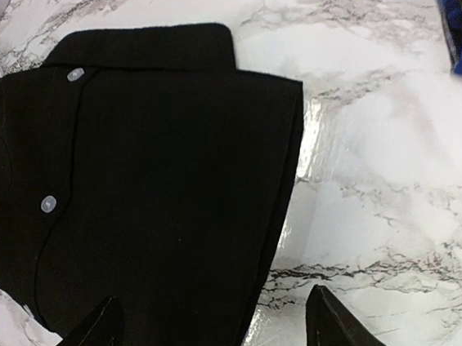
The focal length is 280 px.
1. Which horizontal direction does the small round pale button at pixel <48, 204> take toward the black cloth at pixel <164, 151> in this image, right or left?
right
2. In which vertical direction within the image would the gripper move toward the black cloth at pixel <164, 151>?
up
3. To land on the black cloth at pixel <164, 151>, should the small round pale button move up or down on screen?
up
